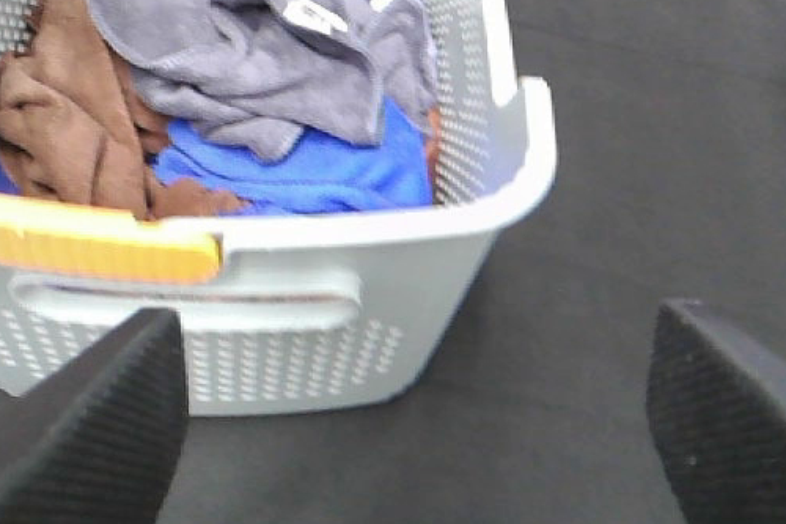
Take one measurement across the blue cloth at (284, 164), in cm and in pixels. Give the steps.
Actual size ≈ 14.6 cm
Edges: (158, 177), (423, 151)
Size in pixels = √((423 − 158)² + (177 − 151)²) = 266 px
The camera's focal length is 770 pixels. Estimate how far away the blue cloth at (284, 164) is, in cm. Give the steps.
Depth = focal length × actual size ÷ size in pixels = 770 × 14.6 ÷ 266 = 42.3 cm
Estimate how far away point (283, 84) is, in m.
0.424
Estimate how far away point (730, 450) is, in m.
0.093
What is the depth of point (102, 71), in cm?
42.9
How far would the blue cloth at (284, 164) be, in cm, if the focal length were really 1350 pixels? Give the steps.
Depth = focal length × actual size ÷ size in pixels = 1350 × 14.6 ÷ 266 = 74.1 cm
